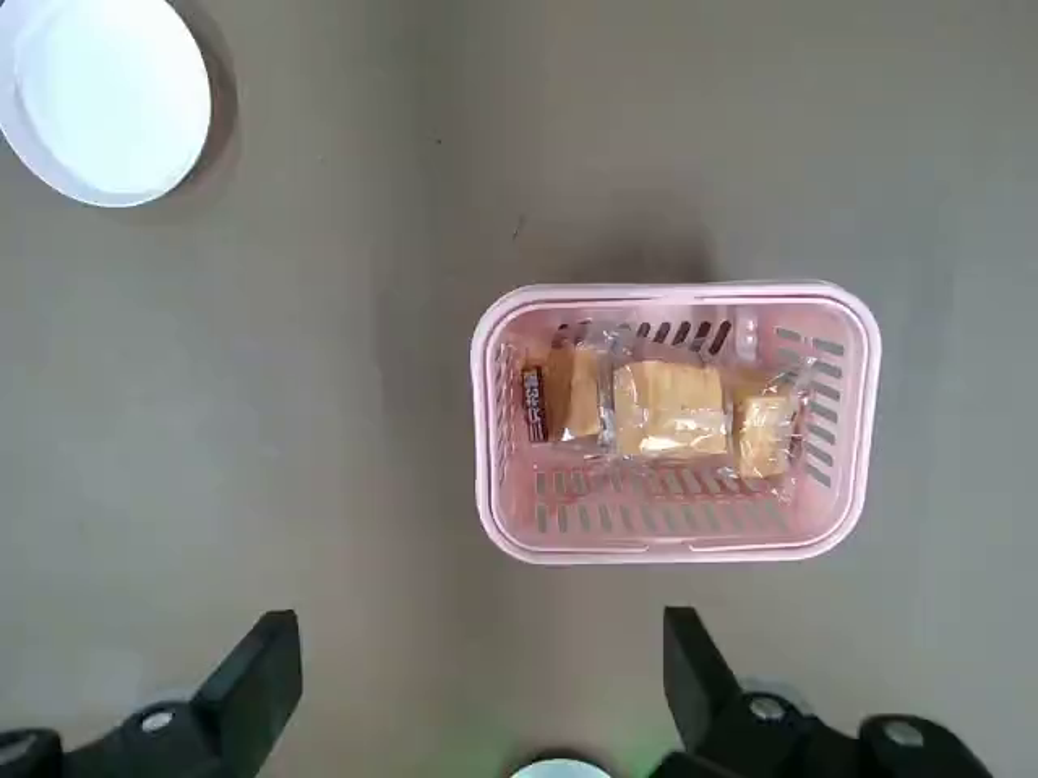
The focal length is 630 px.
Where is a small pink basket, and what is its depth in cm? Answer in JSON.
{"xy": [553, 511], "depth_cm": 50.9}
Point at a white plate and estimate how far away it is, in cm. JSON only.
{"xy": [106, 101], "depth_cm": 52.9}
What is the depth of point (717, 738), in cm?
9.1
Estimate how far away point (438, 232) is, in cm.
54.9
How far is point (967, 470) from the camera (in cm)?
58.5
